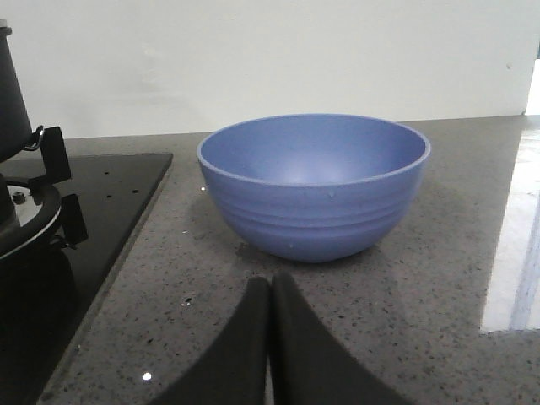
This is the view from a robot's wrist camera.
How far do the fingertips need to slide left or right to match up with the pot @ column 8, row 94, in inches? Left by 7.2 in
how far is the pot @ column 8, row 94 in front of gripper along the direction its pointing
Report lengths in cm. 20.2 cm
